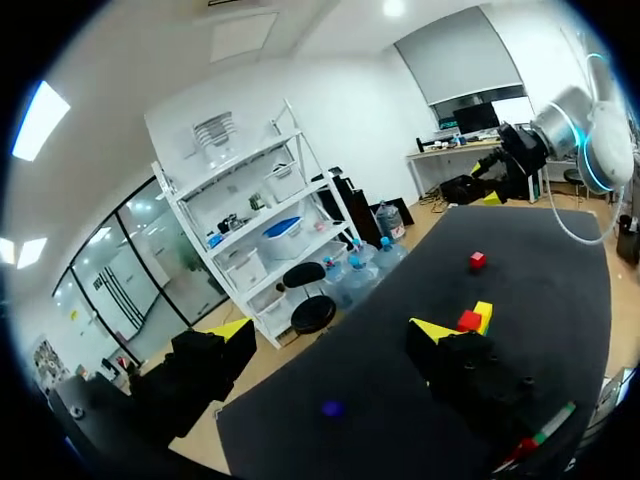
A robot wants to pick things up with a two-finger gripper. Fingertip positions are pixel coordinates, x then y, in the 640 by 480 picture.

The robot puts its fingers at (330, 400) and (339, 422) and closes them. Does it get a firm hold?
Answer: Yes

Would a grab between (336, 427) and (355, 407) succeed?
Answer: No

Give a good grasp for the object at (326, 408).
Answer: [[326, 420], [343, 400]]

